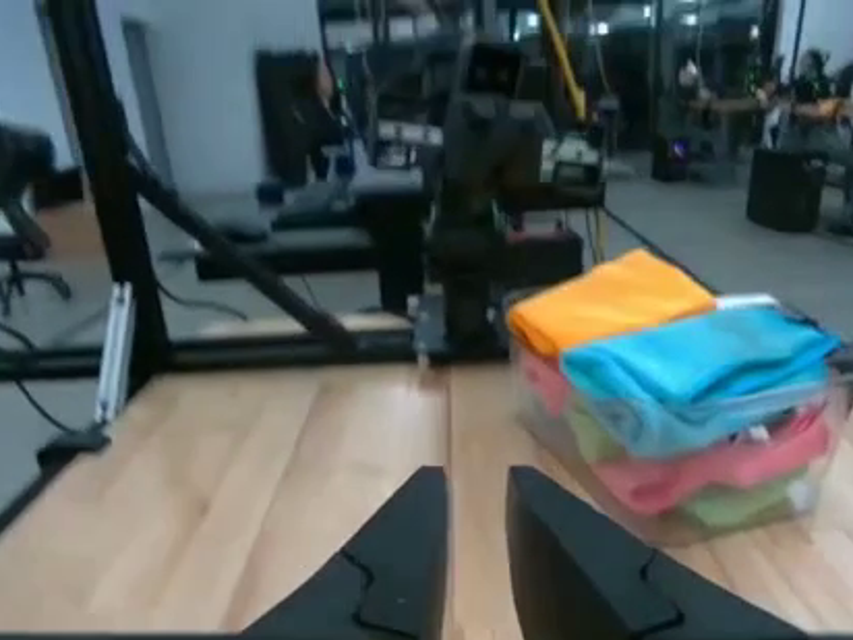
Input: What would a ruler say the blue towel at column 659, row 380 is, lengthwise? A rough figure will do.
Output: 173 millimeters.
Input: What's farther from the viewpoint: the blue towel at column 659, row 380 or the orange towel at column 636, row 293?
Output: The orange towel.
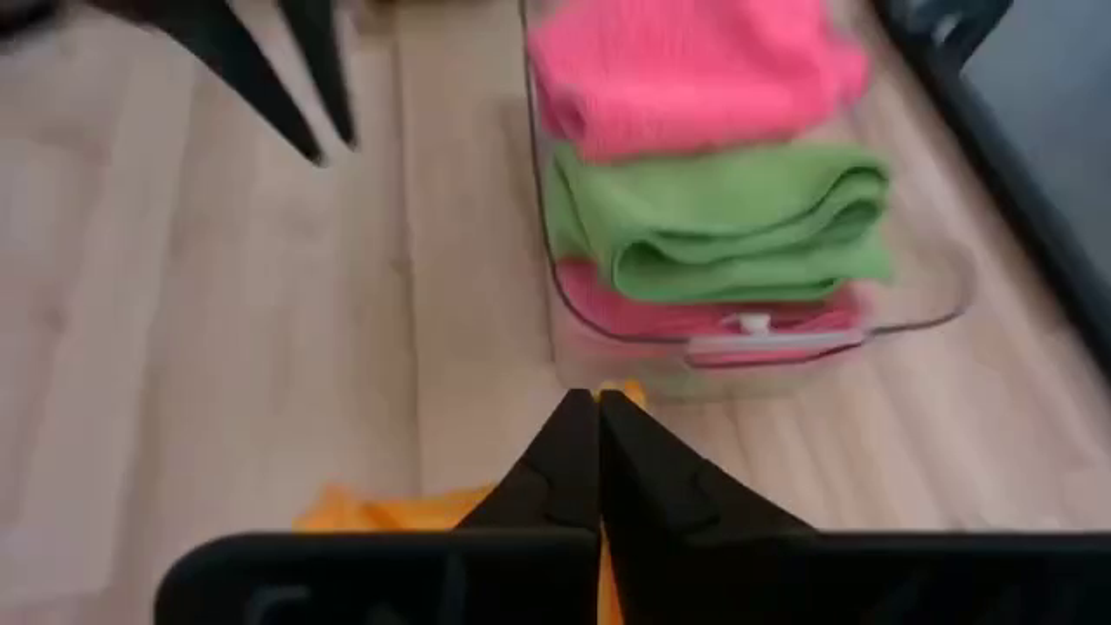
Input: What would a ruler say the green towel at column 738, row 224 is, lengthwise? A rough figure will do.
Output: 149 millimeters.
